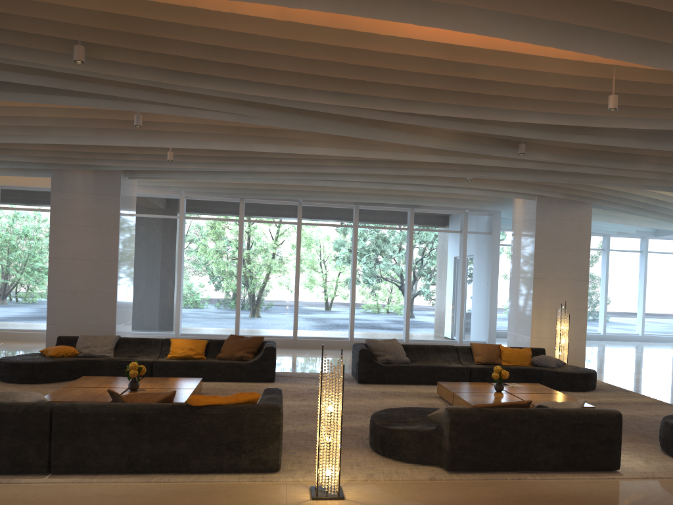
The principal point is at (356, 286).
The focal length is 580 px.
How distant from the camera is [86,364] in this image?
8.86m

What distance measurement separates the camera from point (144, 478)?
15.7 ft

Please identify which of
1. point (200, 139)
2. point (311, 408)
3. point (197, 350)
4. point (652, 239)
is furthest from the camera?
point (652, 239)

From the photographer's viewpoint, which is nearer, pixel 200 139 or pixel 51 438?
pixel 51 438

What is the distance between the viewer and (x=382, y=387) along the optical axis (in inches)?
363

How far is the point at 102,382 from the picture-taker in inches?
301

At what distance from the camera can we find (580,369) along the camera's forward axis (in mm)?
9837

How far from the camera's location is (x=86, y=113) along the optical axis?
791 cm

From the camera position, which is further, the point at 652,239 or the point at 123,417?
the point at 652,239

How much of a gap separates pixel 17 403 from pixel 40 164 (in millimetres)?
7346

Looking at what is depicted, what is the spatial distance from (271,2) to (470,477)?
161 inches

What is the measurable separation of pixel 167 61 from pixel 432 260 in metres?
10.1

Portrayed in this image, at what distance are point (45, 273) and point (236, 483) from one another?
1082cm

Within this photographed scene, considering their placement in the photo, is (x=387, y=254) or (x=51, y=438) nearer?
(x=51, y=438)

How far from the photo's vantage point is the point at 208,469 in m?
4.92

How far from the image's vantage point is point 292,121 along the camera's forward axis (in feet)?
22.1

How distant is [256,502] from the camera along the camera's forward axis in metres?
4.42

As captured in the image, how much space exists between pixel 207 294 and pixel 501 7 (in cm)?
1116

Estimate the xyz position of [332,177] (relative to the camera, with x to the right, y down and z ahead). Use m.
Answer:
(-0.43, -1.99, 10.64)

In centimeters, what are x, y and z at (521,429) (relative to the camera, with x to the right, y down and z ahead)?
(149, 129, 526)

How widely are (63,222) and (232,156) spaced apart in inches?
150

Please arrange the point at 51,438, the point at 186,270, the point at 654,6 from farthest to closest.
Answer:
the point at 186,270, the point at 51,438, the point at 654,6

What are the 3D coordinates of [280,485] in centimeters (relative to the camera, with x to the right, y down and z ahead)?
(-63, 164, 478)
